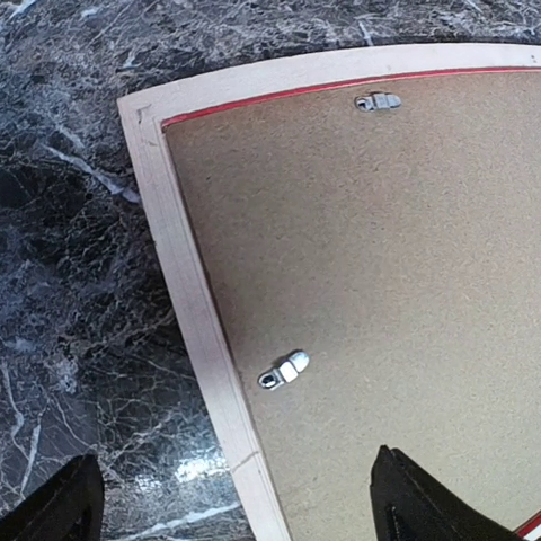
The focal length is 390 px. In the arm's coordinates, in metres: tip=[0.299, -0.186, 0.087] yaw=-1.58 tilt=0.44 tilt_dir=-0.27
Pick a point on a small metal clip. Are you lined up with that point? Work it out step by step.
Small metal clip: pixel (282, 374)
Where the gripper would land: (220, 408)
Error right in the image ≈ 0.027 m
Error up in the image ≈ 0.010 m
Image right, in the arm's axes = (cos(yaw), sin(yaw)) = (cos(-1.58), sin(-1.58)) = (-0.009, -1.000)
Image up, in the arm's axes = (-sin(yaw), cos(yaw)) = (1.000, -0.009)
Move = error right × image right + error up × image up = 0.027 × (-0.009, -1.000) + 0.010 × (1.000, -0.009) = (0.010, -0.027) m
New position = tip + move = (0.299, -0.186) + (0.010, -0.027) = (0.309, -0.213) m
Length of the move = √(0.010² + (-0.027)²) = 0.029 m
Lined up (within 0.02 m)? 0.029 ≥ 0.02, so no
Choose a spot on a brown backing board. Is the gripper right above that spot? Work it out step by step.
Brown backing board: pixel (413, 245)
Where the gripper would land: (220, 408)
Error right in the image ≈ 0.089 m
Error up in the image ≈ 0.064 m
Image right, in the arm's axes = (cos(yaw), sin(yaw)) = (cos(-1.58), sin(-1.58)) = (-0.009, -1.000)
Image up, in the arm's axes = (-sin(yaw), cos(yaw)) = (1.000, -0.009)
Move = error right × image right + error up × image up = 0.089 × (-0.009, -1.000) + 0.064 × (1.000, -0.009) = (0.063, -0.090) m
New position = tip + move = (0.299, -0.186) + (0.063, -0.090) = (0.362, -0.276) m
Length of the move = √(0.063² + (-0.090)²) = 0.110 m
Lined up (within 0.02 m)? 0.110 ≥ 0.02, so no
